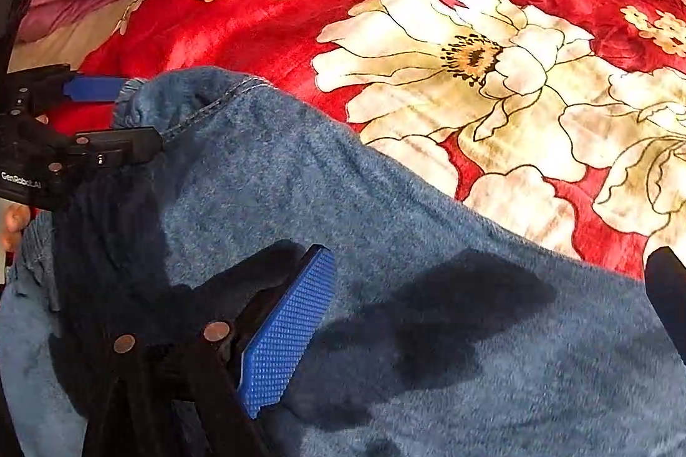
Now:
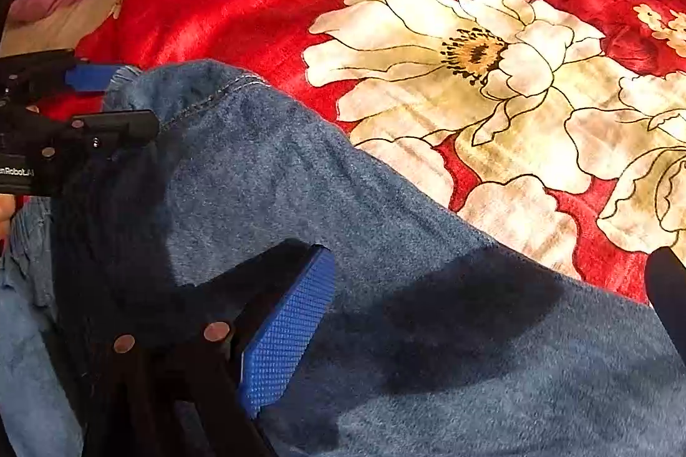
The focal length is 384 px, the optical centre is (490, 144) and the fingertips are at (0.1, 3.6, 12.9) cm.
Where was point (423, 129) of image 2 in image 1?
[427, 127]
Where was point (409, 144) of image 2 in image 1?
[415, 142]
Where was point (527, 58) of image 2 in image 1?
[522, 60]
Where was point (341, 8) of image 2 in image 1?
[346, 18]
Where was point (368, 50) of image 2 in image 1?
[373, 57]
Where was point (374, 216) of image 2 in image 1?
[386, 208]
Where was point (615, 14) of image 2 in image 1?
[603, 16]
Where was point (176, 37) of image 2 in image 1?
[184, 50]
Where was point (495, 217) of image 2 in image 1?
[498, 205]
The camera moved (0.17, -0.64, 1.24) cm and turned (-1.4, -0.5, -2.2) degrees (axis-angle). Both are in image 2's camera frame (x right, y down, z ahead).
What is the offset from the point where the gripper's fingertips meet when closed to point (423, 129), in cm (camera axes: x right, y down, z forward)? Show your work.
Match in image 1: (427, 127)
Lens distortion: small
Corrected for the turn = (427, 127) rotated by (1.4, 0.5, 2.2) degrees = (431, 115)
Shift in y = 115 - 129 = -14 px
Pixels from centre = 115 - 144 = -29 px
Depth = (focal length × move down - pixels from centre × move ahead) / shift = (384 × (-0.64) - (-29) × 1.24) / (-14) = (-245.76 - (-35.96)) / (-14) = -209.8 / (-14) = 15.0 cm
Right of the camera = (x - centre x) × depth / focal length = (423 - 490) × 15.0 / 384 = -2.6 cm
Down from the camera = (y - centre y) × depth / focal length = (129 - 144) × 15.0 / 384 = -0.6 cm
From the fingertips = (right, down, depth) - fingertips = (-2.6, -0.6, 15.0) - (0.1, 3.6, 12.9) = (-2.7, -4.2, 2.1) cm
Between the fingers? no
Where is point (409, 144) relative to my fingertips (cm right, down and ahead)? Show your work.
Match in image 1: (415, 142)
Lens distortion: small
Corrected for the turn = (415, 142) rotated by (1.4, 0.5, 2.2) degrees = (419, 130)
Shift in y = 130 - 144 = -14 px
Pixels from centre = 130 - 144 = -14 px
Depth = (focal length × move down - pixels from centre × move ahead) / shift = (384 × (-0.64) - (-14) × 1.24) / (-14) = (-245.76 - (-17.36)) / (-14) = -228.4 / (-14) = 16.3 cm
Right of the camera = (x - centre x) × depth / focal length = (409 - 490) × 16.3 / 384 = -3.4 cm
Down from the camera = (y - centre y) × depth / focal length = (144 - 144) × 16.3 / 384 = 0.0 cm
From the fingertips = (right, down, depth) - fingertips = (-3.4, 0.0, 16.3) - (0.1, 3.6, 12.9) = (-3.5, -3.6, 3.4) cm
Between the fingers? no
